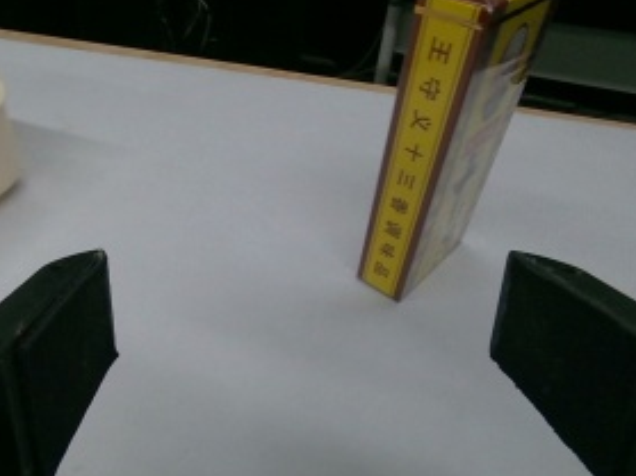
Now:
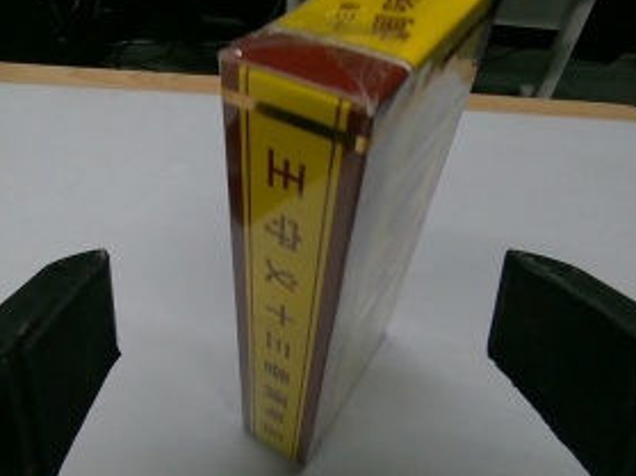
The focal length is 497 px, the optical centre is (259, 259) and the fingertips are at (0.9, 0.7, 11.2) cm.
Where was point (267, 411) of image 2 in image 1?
[383, 247]
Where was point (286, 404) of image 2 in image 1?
[399, 237]
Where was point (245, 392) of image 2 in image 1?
[368, 235]
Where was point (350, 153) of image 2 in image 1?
[476, 34]
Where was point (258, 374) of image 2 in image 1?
[384, 212]
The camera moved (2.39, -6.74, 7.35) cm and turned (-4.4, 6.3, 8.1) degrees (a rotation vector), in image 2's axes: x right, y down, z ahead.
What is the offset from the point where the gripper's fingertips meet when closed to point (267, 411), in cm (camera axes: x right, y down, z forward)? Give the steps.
Same point in image 1: (383, 247)
Lens distortion: small
With the camera's turn undone = (383, 247) rotated by (4.4, -6.3, -8.1) degrees = (321, 196)
Disparity in y = 196 - 411 = -215 px
Pixels from centre = 196 - 259 = -63 px
Depth = (focal length · move down - pixels from centre · move ahead) / disparity = (497 · (-6.74) - (-63) · 7.35) / (-215) = (-3349.78 - (-463.05)) / (-215) = -2886.73 / (-215) = 13.4 cm
Right of the camera = (x - centre x) · depth / focal length = (267 - 259) · 13.4 / 497 = 0.2 cm
Down from the camera = (y - centre y) · depth / focal length = (411 - 259) · 13.4 / 497 = 4.1 cm
Offset = (right, down, depth) - fingertips = (0.2, 4.1, 13.4) - (0.9, 0.7, 11.2) = (-0.7, 3.4, 2.2) cm
Between the fingers? no
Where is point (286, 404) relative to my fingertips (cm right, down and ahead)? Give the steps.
Same point in image 1: (399, 237)
Lens distortion: small
With the camera's turn undone = (399, 237) rotated by (4.4, -6.3, -8.1) degrees = (336, 184)
Disparity in y = 184 - 404 = -220 px
Pixels from centre = 184 - 259 = -75 px
Depth = (focal length · move down - pixels from centre · move ahead) / disparity = (497 · (-6.74) - (-75) · 7.35) / (-220) = (-3349.78 - (-551.25)) / (-220) = -2798.53 / (-220) = 12.7 cm
Right of the camera = (x - centre x) · depth / focal length = (286 - 259) · 12.7 / 497 = 0.7 cm
Down from the camera = (y - centre y) · depth / focal length = (404 - 259) · 12.7 / 497 = 3.7 cm
Offset = (right, down, depth) - fingertips = (0.7, 3.7, 12.7) - (0.9, 0.7, 11.2) = (-0.2, 3.0, 1.5) cm
Between the fingers? no
